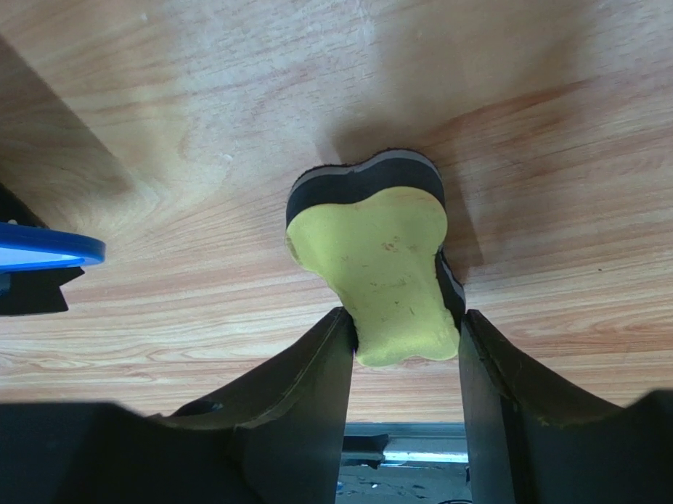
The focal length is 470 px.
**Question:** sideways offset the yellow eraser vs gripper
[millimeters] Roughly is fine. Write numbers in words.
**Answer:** Left six millimetres.

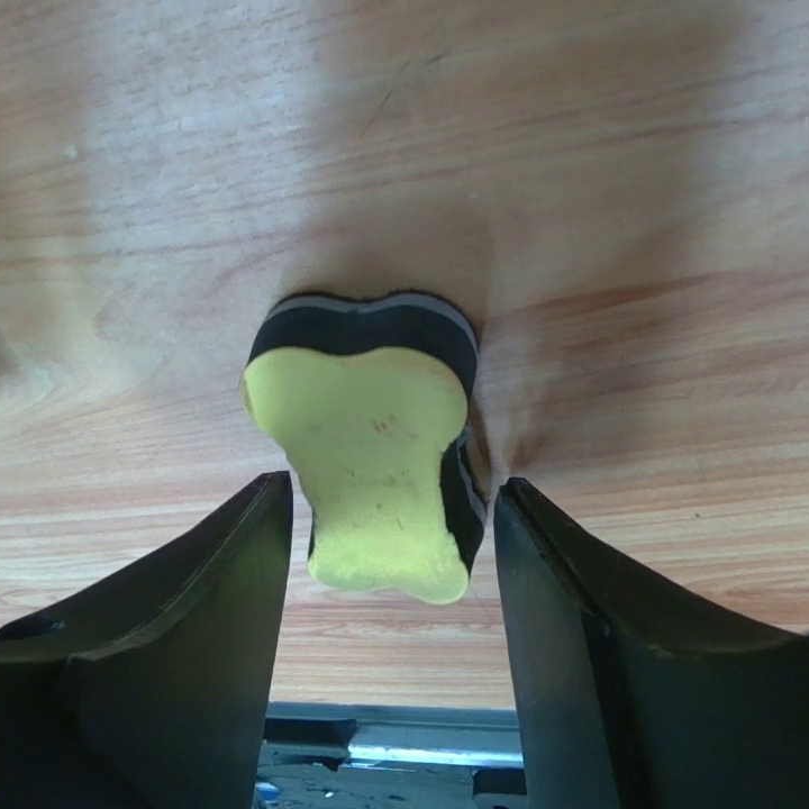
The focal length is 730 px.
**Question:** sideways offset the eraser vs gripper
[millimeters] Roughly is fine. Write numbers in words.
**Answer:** Left three millimetres.

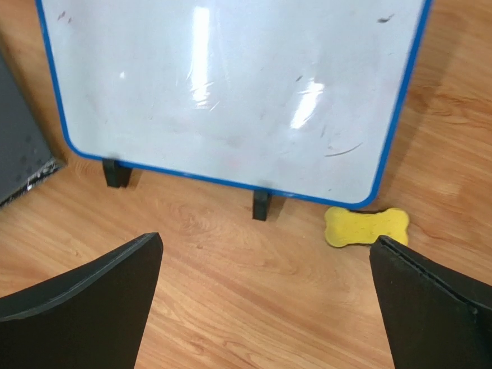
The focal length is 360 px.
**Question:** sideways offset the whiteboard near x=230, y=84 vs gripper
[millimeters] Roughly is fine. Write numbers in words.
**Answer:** Left twenty-four millimetres.

